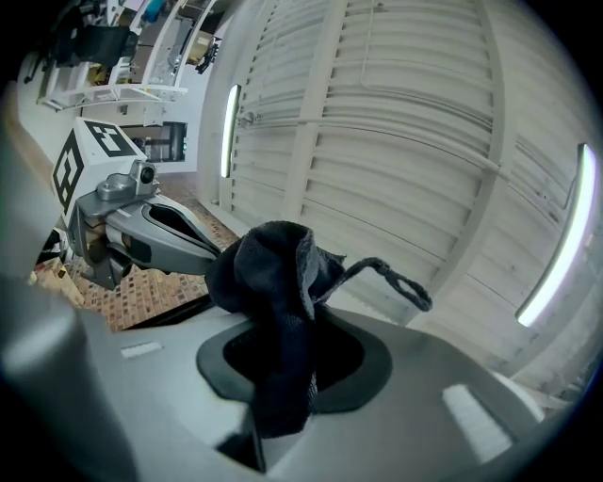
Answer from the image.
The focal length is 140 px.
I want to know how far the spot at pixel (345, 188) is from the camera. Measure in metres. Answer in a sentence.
The spot at pixel (345, 188) sits about 1.090 m away.

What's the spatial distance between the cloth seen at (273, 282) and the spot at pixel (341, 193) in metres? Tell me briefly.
1.165 m

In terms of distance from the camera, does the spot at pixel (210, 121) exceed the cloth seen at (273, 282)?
Yes

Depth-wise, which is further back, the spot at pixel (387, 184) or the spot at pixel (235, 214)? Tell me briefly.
the spot at pixel (235, 214)

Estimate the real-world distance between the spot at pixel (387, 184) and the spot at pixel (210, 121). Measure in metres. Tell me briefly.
Estimated: 2.691 m.

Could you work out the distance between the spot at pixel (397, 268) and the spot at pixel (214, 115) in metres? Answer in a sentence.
They're about 3.153 m apart.

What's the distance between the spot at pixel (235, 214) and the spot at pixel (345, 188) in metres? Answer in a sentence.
I get 1.884 m.

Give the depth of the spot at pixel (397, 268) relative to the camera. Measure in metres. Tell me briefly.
Close to 0.982 m.

